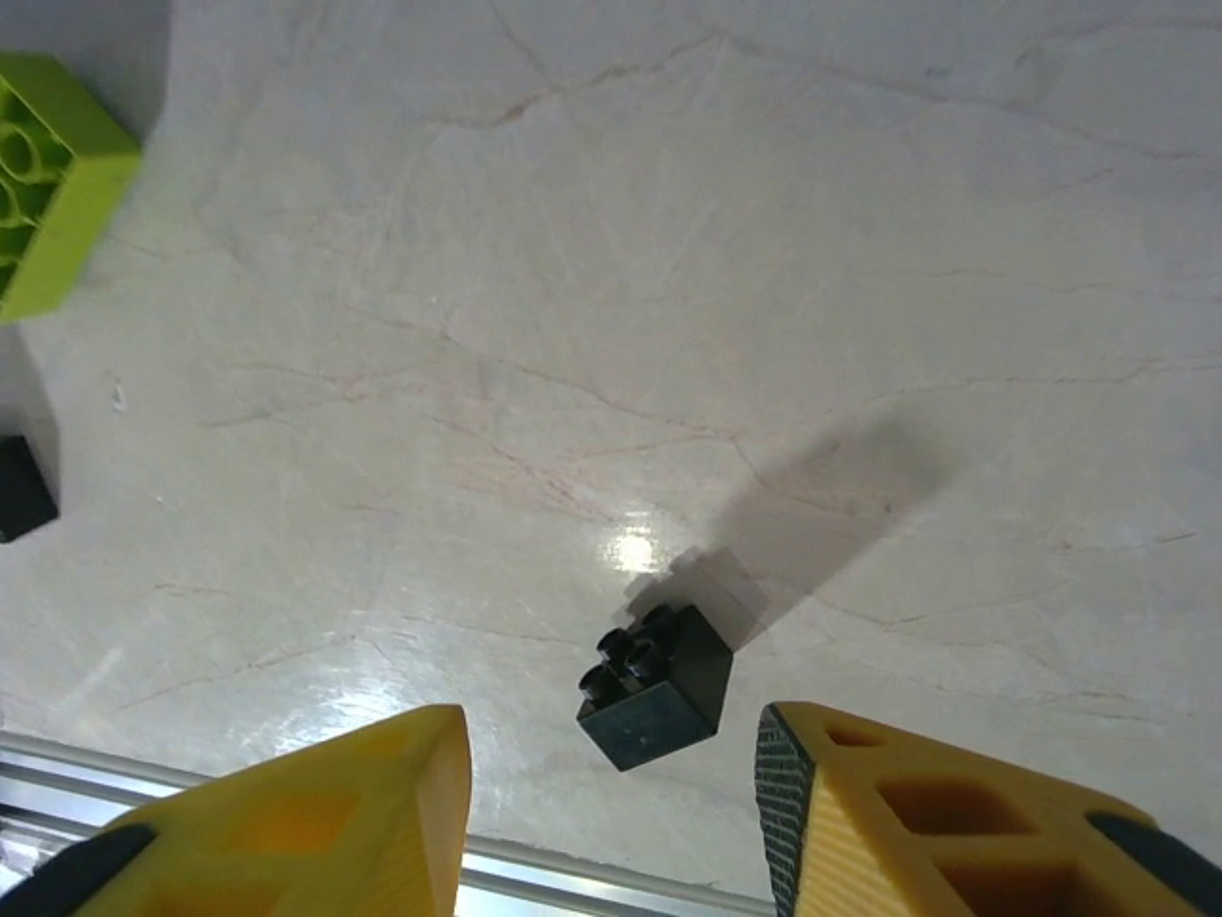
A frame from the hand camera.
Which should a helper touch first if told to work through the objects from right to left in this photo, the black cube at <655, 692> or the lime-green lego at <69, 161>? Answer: the black cube
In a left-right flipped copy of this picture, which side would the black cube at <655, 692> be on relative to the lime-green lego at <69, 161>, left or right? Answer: left
